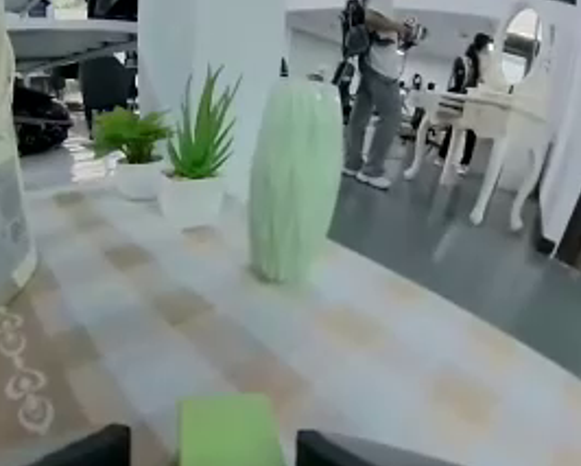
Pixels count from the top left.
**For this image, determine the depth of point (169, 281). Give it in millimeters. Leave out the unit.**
204

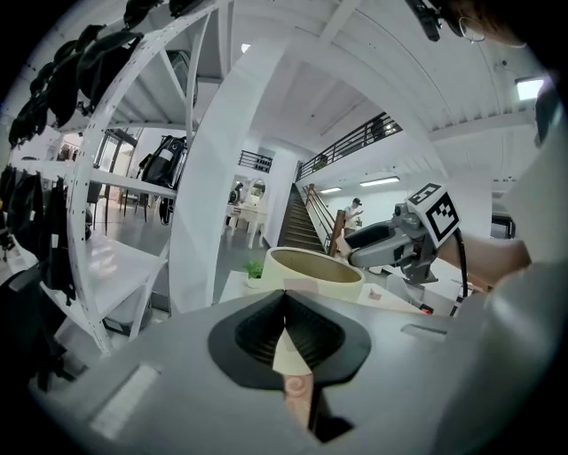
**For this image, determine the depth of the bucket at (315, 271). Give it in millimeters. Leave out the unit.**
302

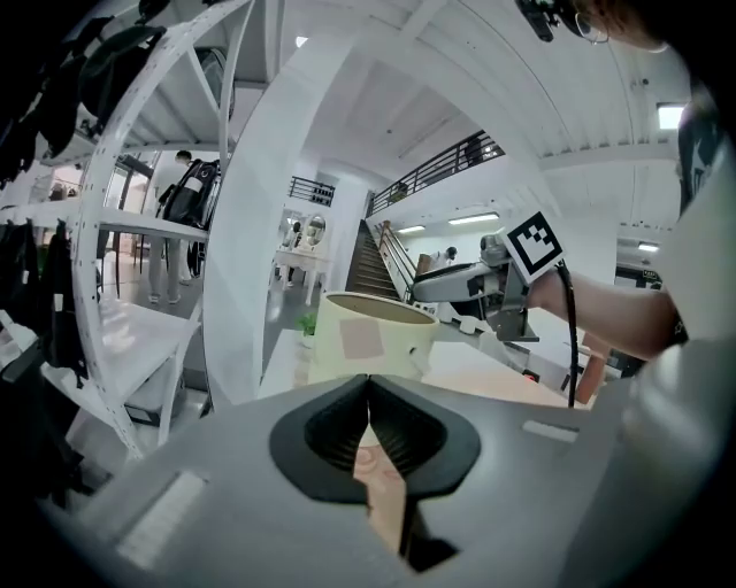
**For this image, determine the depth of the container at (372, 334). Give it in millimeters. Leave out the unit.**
173

